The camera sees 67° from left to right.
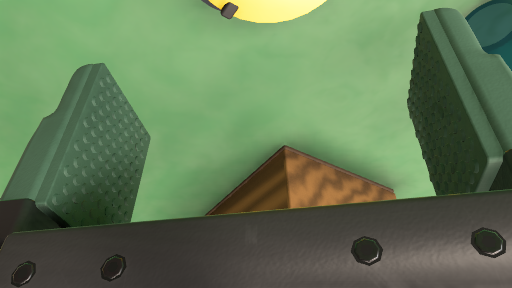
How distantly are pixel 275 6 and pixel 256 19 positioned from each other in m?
0.020

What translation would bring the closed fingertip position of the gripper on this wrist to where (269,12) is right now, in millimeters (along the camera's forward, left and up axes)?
(112, -6, 62)

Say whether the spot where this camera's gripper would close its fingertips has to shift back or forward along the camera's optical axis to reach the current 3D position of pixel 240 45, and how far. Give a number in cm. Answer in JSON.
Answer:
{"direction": "forward", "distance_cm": 19.3}

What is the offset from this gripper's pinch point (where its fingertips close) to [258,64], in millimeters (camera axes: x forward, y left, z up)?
(209, 0, 49)

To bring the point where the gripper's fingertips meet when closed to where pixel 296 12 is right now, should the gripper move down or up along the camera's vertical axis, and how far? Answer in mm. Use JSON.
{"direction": "up", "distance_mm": 64}

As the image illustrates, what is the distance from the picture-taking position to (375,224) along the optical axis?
0.064 metres

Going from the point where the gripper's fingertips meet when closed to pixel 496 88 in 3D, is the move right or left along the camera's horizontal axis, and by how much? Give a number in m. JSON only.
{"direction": "right", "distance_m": 0.050}

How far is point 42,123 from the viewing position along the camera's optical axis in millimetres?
109

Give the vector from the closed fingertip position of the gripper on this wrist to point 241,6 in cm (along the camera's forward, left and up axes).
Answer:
(10.8, 1.1, 6.4)

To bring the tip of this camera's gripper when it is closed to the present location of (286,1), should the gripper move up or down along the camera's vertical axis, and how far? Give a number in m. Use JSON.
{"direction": "up", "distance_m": 0.065}

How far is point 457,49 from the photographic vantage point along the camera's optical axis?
95 millimetres

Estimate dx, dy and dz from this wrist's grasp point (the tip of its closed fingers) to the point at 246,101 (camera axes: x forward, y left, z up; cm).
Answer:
(24.4, 1.1, 2.1)

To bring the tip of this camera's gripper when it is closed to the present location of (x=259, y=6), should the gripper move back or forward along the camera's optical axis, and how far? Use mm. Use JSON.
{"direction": "forward", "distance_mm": 106}

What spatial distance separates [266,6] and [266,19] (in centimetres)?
1.6

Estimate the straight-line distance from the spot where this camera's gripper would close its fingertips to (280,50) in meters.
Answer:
0.208

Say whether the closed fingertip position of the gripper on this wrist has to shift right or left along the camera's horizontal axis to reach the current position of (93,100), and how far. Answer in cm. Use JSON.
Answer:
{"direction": "left", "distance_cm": 5.0}

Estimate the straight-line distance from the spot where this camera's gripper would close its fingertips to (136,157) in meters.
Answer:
0.051

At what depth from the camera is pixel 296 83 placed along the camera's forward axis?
358mm

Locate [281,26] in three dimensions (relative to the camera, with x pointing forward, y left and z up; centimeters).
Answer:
(31.0, -2.0, 9.3)

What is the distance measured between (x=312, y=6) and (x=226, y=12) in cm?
5.4
